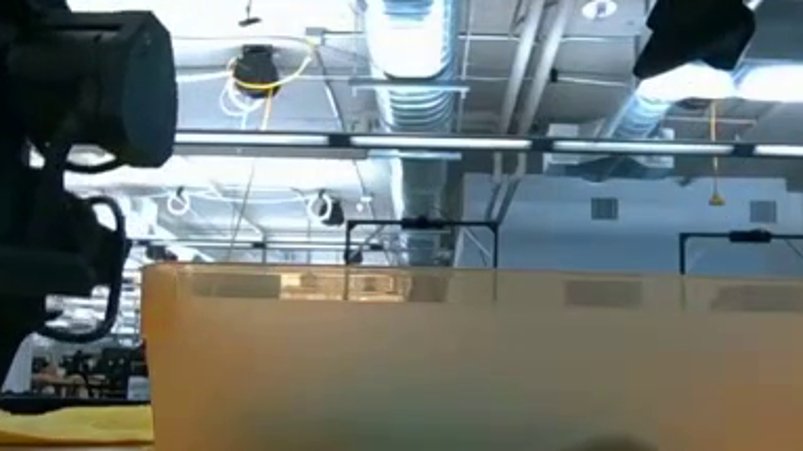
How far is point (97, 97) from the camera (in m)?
0.329
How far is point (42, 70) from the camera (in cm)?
32.9
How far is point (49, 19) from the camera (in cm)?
35.1
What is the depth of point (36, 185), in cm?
36.7
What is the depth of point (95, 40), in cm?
33.0
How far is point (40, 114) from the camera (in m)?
0.338
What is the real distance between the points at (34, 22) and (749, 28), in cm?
42.0
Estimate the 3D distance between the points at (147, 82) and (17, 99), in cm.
6.1
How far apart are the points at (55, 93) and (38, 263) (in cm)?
8.9
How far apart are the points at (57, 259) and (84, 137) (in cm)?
7.7
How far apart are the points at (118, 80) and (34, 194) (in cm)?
8.7
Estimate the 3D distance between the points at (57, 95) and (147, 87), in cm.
4.1
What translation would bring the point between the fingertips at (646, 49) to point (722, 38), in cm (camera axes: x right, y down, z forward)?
5.5, -1.7, 2.7
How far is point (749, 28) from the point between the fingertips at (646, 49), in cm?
10.6
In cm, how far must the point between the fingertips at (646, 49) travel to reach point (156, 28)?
26.9
